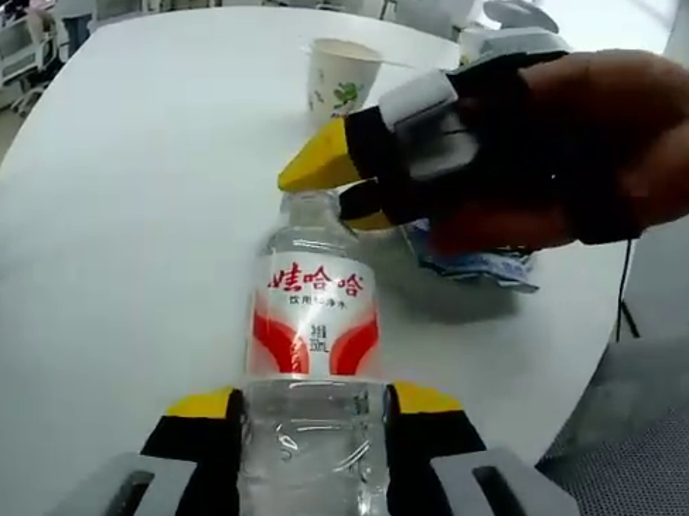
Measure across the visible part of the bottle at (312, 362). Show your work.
Real size ≈ 4.5 cm
Opposite edges: (246, 362), (377, 362)
Apparent size = 377 − 246 = 131 px
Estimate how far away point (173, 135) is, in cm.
23.7
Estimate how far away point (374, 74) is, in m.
0.23
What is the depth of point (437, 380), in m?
0.15
